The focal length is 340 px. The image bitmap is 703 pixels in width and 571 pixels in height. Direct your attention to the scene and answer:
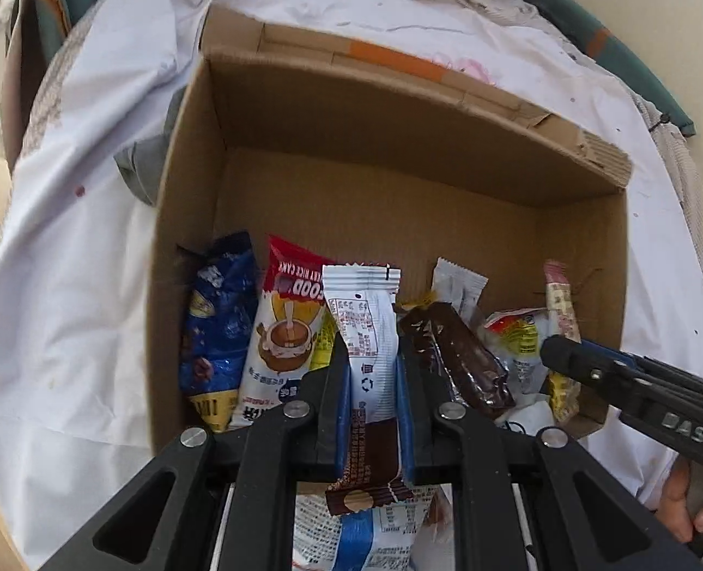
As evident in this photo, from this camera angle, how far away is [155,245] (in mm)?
108

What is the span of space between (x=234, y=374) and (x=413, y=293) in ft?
0.465

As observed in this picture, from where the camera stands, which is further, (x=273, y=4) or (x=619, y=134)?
(x=619, y=134)

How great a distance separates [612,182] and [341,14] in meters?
0.517

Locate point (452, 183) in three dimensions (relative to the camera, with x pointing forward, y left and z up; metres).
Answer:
(0.249, -0.079, 0.080)

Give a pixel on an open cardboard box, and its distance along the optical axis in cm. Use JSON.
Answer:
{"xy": [424, 129], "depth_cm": 16.9}

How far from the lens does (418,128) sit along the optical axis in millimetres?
168

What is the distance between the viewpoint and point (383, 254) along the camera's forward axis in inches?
9.34

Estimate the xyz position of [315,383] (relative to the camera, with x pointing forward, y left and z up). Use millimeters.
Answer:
(95, 11, -29)

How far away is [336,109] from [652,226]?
1.996ft

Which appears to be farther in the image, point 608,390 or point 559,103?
point 559,103

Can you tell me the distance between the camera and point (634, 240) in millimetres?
384

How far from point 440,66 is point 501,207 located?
0.523ft

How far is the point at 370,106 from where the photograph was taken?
0.151 meters

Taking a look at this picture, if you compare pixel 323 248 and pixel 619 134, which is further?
pixel 619 134

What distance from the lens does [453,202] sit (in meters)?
0.252

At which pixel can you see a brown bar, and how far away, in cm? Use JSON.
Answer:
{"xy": [468, 358], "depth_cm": 18.5}

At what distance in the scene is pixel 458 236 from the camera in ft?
0.832

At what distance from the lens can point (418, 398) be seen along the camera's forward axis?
0.281 ft
